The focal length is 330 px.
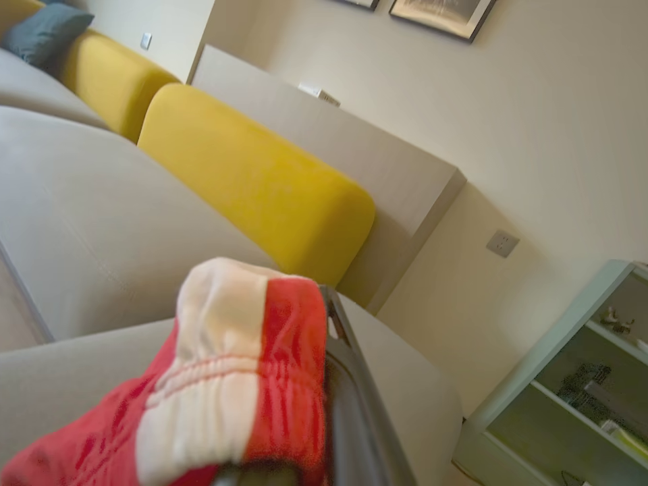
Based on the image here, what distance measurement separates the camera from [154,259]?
2.371 ft

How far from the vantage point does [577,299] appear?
1.146 meters

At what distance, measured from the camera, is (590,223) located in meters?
1.179

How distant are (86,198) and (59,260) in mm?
201

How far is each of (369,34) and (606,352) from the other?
166.0 cm

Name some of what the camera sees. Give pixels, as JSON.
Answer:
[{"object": "red garment", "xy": [231, 385]}]

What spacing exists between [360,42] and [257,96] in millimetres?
613

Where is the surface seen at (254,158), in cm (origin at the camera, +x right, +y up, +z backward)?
(-24.6, 29.8, -116.9)

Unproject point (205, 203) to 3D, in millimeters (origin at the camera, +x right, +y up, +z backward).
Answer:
(-410, 136, -1134)

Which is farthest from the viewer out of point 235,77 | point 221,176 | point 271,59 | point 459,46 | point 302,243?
point 271,59

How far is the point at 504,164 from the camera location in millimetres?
1313

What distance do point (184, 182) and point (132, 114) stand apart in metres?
0.532

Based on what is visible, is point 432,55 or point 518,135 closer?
point 518,135

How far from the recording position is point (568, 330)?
1.055 metres

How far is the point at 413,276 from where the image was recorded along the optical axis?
1.443m

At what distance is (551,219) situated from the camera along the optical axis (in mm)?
1231

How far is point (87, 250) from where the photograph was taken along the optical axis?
66.5 cm

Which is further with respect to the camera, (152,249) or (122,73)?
(122,73)
